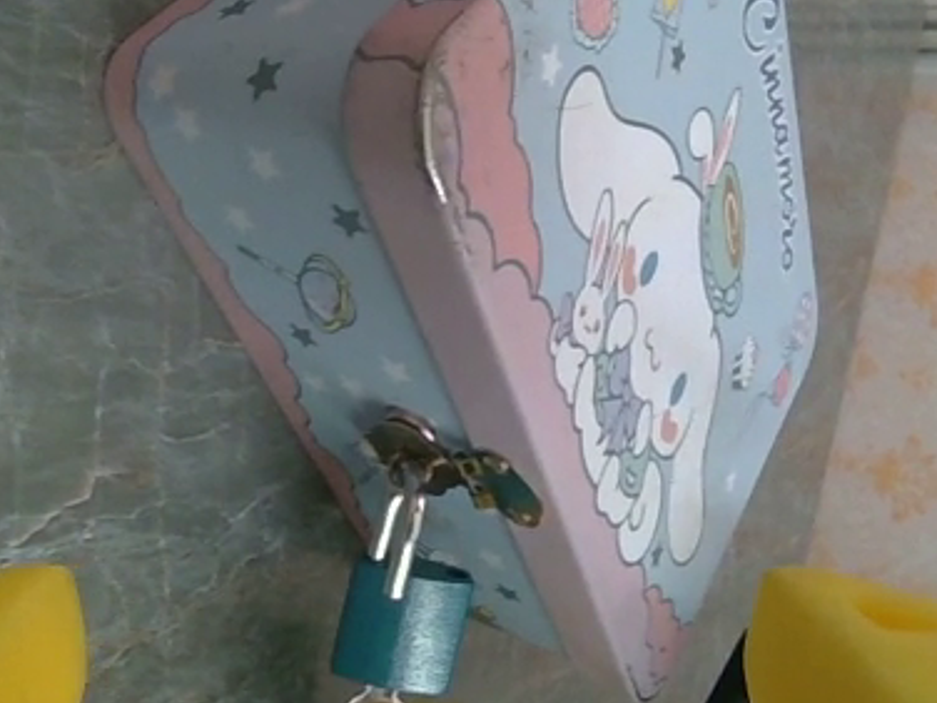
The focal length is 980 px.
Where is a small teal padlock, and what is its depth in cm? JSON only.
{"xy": [404, 612], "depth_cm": 19.3}
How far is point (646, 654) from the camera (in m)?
0.214
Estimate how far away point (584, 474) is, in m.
0.178
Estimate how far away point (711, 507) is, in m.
0.233
